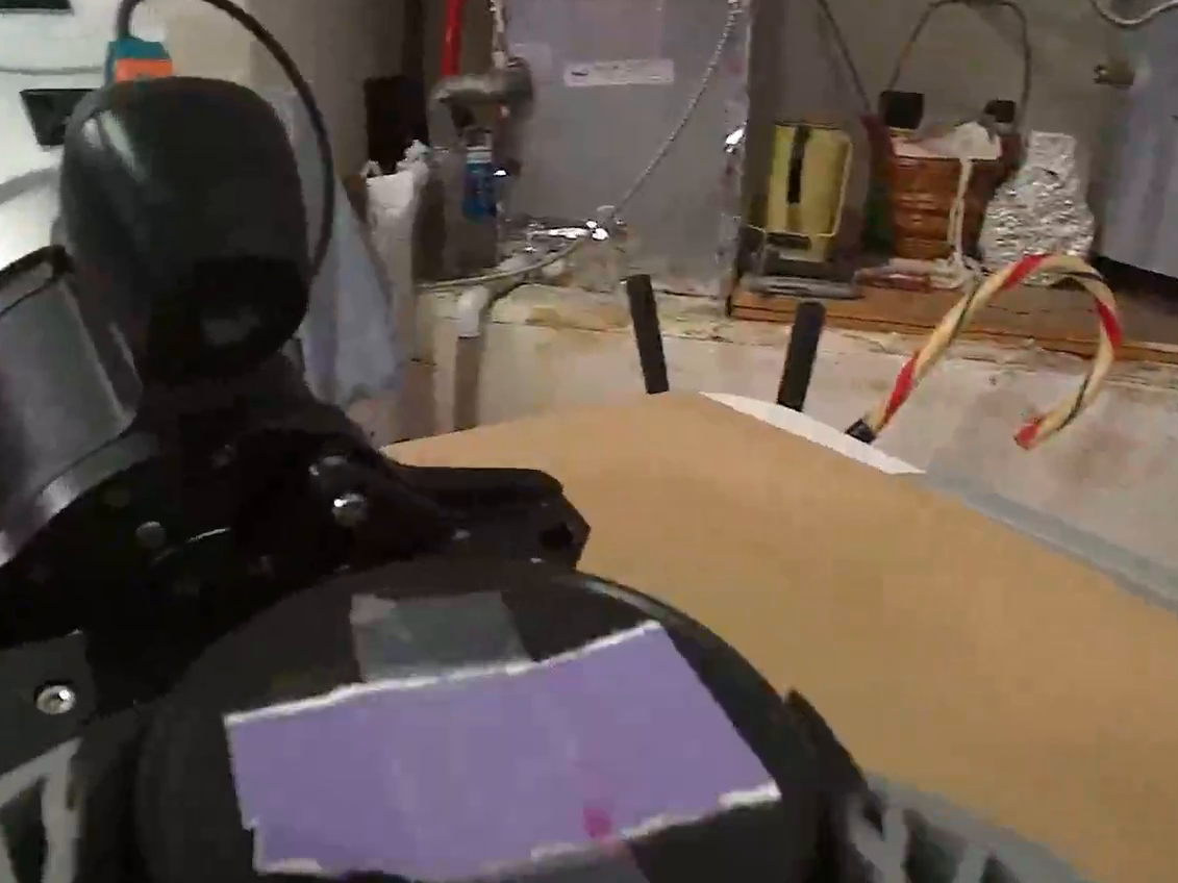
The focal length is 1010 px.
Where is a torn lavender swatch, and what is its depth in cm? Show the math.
Pixel: (501, 781)
Edges: (242, 821), (729, 721)
Span in pixels = √((729 − 242)² + (821 − 721)²) = 497 px
Actual span ≈ 5.2 cm
Distance = focal length × actual span / span in pixels = 1010 × 5.2 / 497 = 10.6 cm
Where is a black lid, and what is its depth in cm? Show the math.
Pixel: (473, 859)
Edges: (141, 867), (811, 867)
Span in pixels = 811 − 141 = 670 px
Actual span ≈ 6.3 cm
Distance = focal length × actual span / span in pixels = 1010 × 6.3 / 670 = 9.5 cm
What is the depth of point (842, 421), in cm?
122.8
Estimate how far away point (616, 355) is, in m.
1.285
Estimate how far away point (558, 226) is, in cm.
146.8
